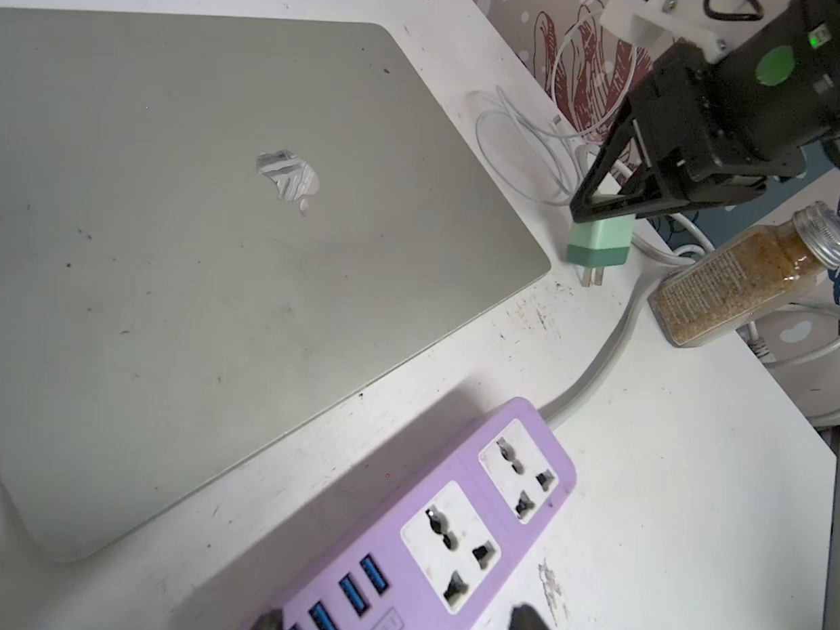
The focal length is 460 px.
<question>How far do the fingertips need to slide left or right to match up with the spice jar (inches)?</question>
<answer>right: 9.7</answer>
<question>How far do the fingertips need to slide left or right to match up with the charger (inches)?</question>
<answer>right: 5.2</answer>
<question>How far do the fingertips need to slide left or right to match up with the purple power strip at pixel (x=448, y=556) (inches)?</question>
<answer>right: 0.8</answer>
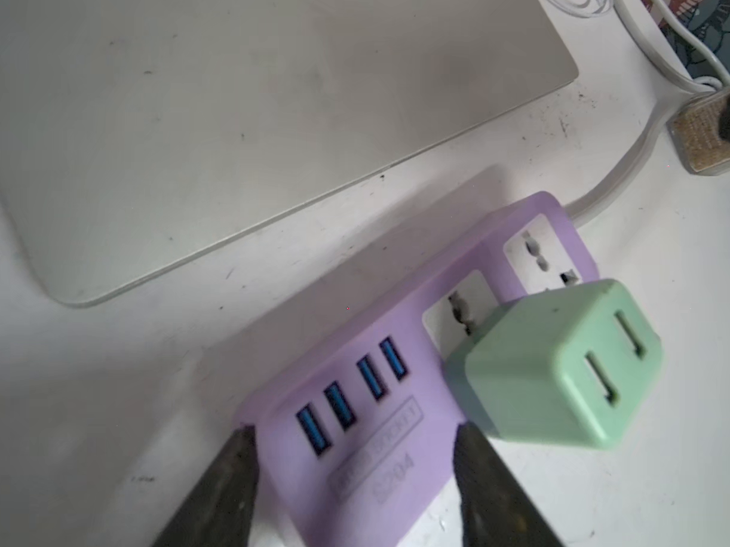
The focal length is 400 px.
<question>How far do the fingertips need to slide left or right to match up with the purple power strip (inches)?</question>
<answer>right: 0.3</answer>
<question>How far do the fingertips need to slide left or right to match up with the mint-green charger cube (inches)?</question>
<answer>right: 1.9</answer>
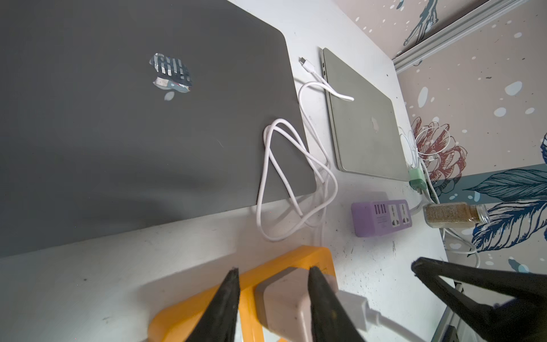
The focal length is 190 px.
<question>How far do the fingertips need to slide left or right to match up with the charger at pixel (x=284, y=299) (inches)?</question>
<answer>right: 0.3</answer>
